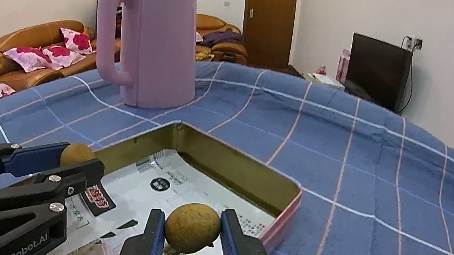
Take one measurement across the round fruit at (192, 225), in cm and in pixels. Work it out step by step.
Real size ≈ 2.3 cm
Endpoints: (192, 203), (192, 252)
Apparent size = 252 − 203 = 49 px
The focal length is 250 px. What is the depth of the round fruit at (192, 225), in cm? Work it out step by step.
Distance from the camera = focal length × real size / apparent size = 250 × 2.3 / 49 = 11.7 cm
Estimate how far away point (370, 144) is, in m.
0.297
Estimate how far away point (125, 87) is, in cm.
39.1
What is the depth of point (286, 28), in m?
3.728
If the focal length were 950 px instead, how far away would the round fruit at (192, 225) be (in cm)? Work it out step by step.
Distance from the camera = focal length × real size / apparent size = 950 × 2.3 / 49 = 44.6 cm
